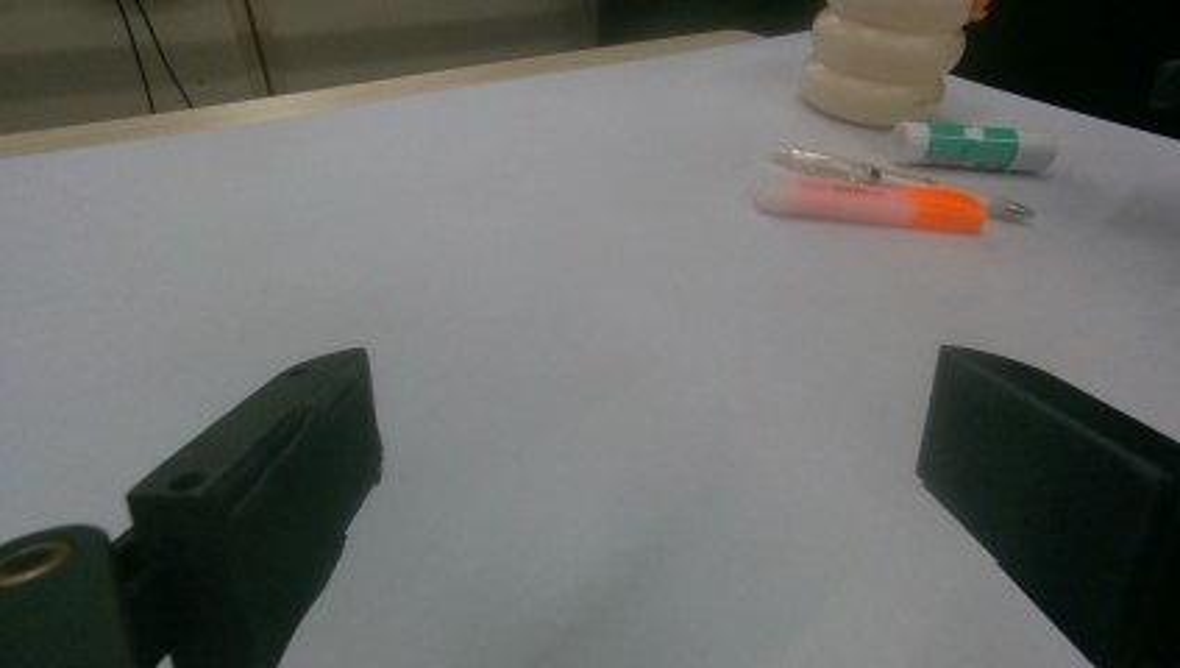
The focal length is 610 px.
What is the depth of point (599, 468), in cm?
19.1
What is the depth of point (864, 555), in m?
0.174
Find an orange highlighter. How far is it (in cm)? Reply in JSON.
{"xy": [869, 204], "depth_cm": 31.8}
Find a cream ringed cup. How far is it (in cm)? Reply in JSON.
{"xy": [886, 57], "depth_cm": 39.6}
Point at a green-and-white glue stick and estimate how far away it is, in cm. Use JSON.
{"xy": [972, 143], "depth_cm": 37.1}
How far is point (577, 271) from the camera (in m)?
0.272
